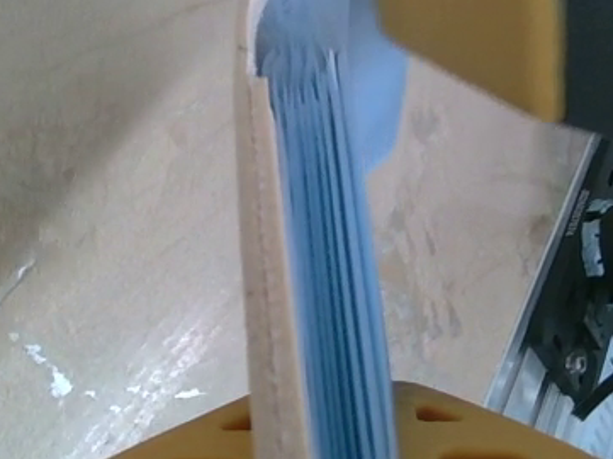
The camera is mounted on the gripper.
<question>The spot at (73, 187) or the beige cover at (262, 279): which one is farther away from the camera? Return JSON.</question>
<answer>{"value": "spot at (73, 187)"}</answer>
<question>For the spot at (145, 357) and the spot at (219, 444), which is farther from the camera? Return JSON.</question>
<answer>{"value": "spot at (145, 357)"}</answer>
<question>Under 20cm from the camera, the spot at (610, 458)? Return JSON.</question>
<answer>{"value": false}</answer>
<question>Give an estimate of the distance between the beige cover at (262, 279) and the spot at (610, 458). Answer in cm. Return JSON.</question>
<answer>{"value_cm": 43.9}</answer>
